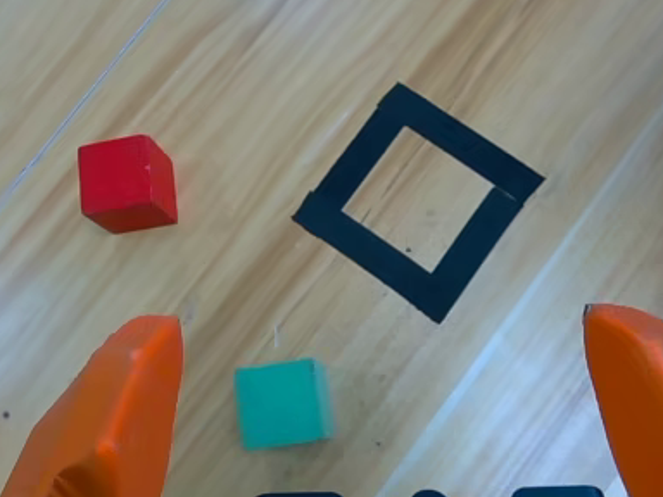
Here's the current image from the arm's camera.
**Question:** Checking: how far is the black tape square at [468, 140] from my camera right now in cm? Use a full sentence.
**Answer:** The image puts the black tape square at [468, 140] at a depth of 39.1 cm.

**Question:** Checking: how far is pixel [209, 263] from my camera right now in cm? Tell me briefly.
**Answer:** The image puts pixel [209, 263] at a depth of 39.2 cm.

**Question:** Checking: how far is pixel [111, 83] from my camera right now in cm? Tell me briefly.
**Answer:** The image puts pixel [111, 83] at a depth of 42.9 cm.

**Question:** Checking: how far is the teal-green cube at [284, 404] from my camera right now in cm? Use a full sentence.
**Answer:** The image puts the teal-green cube at [284, 404] at a depth of 32.6 cm.

**Question:** Checking: how far is the red cube at [128, 183] from my camera right now in cm? Use a full sentence.
**Answer:** The image puts the red cube at [128, 183] at a depth of 36.6 cm.

**Question:** Checking: how far is pixel [99, 40] from my camera right now in cm? Tell me briefly.
**Answer:** The image puts pixel [99, 40] at a depth of 43.7 cm.

**Question:** What is the distance between the red cube at [128, 183] and pixel [489, 209], measured point to point in cm? Use a full sentence.
**Answer:** As the crow flies, the red cube at [128, 183] to pixel [489, 209] is 19.7 cm.

**Question:** What distance is pixel [171, 490] from the camera at in cm? Tell me briefly.
**Answer:** Pixel [171, 490] appears at a camera distance of 36.3 cm.

